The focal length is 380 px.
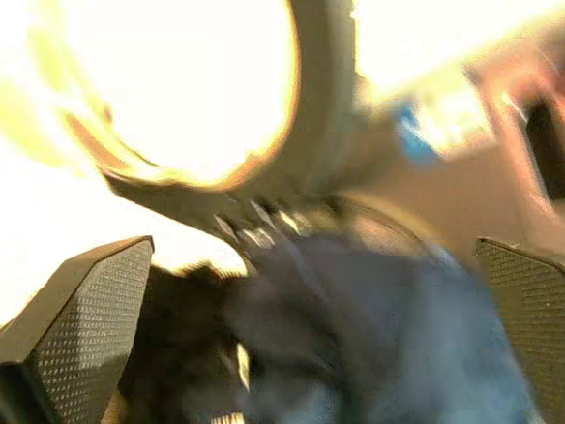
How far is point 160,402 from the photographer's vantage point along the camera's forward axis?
390mm

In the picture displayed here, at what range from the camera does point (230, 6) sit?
297 millimetres

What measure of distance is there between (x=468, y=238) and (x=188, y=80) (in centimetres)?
27.4

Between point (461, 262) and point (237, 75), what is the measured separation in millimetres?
241

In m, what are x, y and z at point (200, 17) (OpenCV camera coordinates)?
(-0.067, -0.160, 0.308)

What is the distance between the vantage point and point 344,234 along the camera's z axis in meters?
0.39

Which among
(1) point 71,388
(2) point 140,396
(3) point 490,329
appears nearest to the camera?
(1) point 71,388

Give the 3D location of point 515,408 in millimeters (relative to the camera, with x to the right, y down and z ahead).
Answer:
(162, 137, 265)

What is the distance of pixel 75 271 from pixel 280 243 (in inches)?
14.03

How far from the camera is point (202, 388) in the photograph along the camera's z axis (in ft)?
1.33

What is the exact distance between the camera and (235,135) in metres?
0.36

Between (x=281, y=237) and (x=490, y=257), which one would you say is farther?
(x=281, y=237)

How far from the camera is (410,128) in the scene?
0.35 meters

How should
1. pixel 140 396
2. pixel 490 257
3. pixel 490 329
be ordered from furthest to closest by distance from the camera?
pixel 140 396, pixel 490 329, pixel 490 257

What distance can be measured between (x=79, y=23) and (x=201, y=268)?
287 mm

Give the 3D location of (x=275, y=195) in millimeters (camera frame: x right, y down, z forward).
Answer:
(-8, -17, 388)

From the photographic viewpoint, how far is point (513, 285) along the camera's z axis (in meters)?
0.09

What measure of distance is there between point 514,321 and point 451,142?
10.23 inches

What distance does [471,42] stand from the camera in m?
0.30

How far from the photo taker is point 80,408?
71 millimetres

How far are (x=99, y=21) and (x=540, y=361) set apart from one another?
0.41 m

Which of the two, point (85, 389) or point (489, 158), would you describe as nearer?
point (85, 389)

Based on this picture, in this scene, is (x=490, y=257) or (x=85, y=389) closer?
(x=85, y=389)
